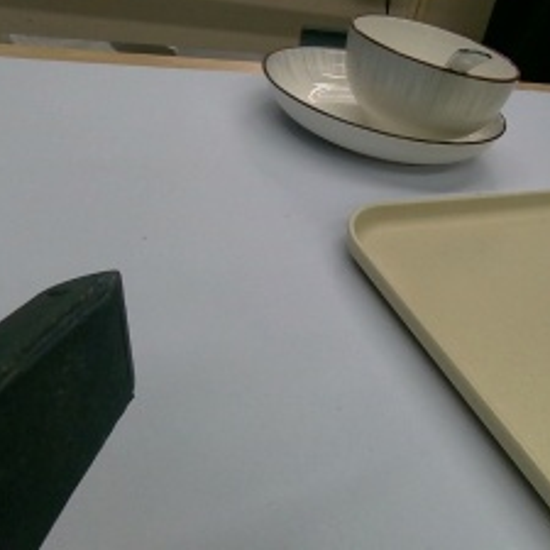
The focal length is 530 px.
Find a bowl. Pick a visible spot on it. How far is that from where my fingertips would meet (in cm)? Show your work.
Where the fingertips would meet: pixel (377, 292), depth ~ 11.4 cm
Bowl: pixel (431, 81), depth ~ 30.6 cm
Ahead = object depth - fingertip depth = 30.6 - 11.4 = 19.2 cm
Right of the fingertips ~ 4.7 cm
Down from the fingertips ~ -10.9 cm
Distance = sqrt(ahead**2 + right**2 + down**2) = sqrt(19.2**2 + 4.7**2 + (-10.9)**2) = 22.6 cm
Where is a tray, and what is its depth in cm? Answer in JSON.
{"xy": [517, 277], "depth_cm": 27.1}
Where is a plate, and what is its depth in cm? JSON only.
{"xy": [304, 69], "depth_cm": 41.5}
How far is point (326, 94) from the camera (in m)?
0.409
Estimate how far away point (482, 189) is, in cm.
35.5
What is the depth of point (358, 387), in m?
0.189
